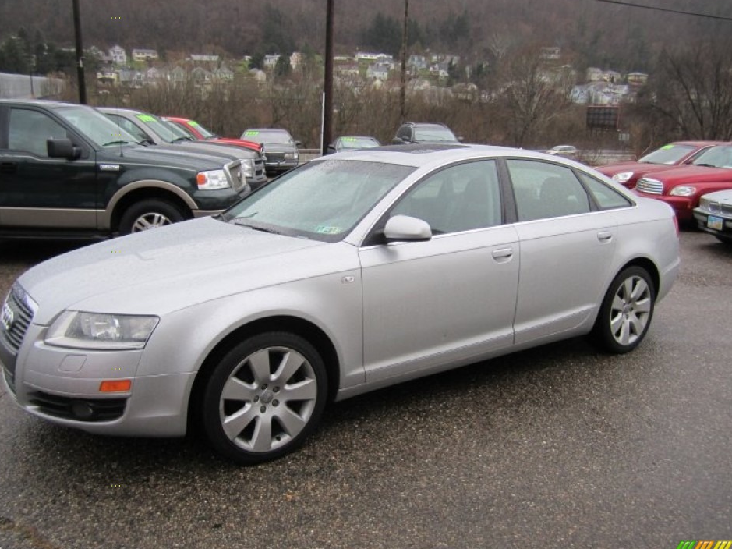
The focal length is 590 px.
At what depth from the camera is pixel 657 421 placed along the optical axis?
353 cm

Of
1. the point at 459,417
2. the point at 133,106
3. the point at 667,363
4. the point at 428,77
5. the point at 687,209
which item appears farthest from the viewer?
the point at 428,77

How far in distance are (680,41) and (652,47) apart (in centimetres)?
303

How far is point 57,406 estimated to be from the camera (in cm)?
263

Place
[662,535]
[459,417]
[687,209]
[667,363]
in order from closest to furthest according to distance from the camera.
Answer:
[662,535] → [459,417] → [667,363] → [687,209]

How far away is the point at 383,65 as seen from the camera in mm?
45119

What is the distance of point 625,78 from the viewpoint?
44083 millimetres

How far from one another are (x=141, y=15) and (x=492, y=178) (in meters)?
29.6

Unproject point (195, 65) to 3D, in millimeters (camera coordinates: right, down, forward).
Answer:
(-10364, -12649, 35686)

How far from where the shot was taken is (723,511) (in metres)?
2.69

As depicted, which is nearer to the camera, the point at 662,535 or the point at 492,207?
the point at 662,535

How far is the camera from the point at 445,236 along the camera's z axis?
11.5ft

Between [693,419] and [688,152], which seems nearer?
[693,419]

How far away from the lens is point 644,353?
15.1 ft

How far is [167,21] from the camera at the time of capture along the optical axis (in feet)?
107

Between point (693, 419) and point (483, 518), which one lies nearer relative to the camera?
point (483, 518)

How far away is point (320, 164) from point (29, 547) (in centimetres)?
281

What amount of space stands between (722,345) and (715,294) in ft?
6.34

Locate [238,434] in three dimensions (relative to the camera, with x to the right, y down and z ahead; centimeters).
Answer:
(-62, 78, 285)

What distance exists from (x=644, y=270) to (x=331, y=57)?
1692cm

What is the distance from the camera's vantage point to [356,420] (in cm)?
343

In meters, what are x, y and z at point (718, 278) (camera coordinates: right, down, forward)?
(4.30, 0.04, 7.30)

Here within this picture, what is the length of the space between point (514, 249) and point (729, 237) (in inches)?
256
